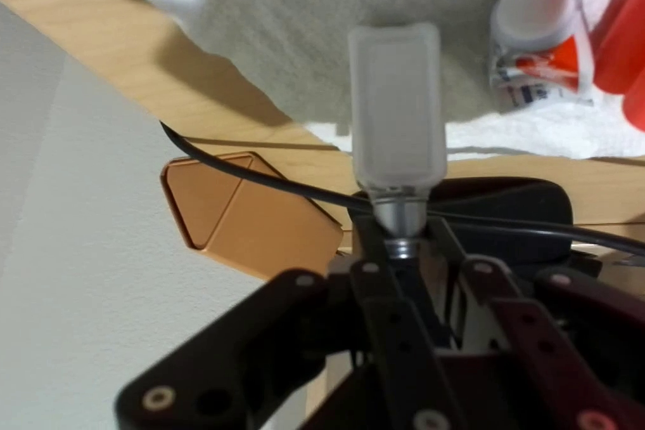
The distance from the camera to the orange label is 14.6 cm.
A string stretched from the white cloth at pixel (301, 56) to the orange label at pixel (565, 56) would measure 9.4 cm.
Relative to the camera, the white cloth sits at a depth of 18.6 cm.
In reality, the small white bottle is 3.2 cm wide.
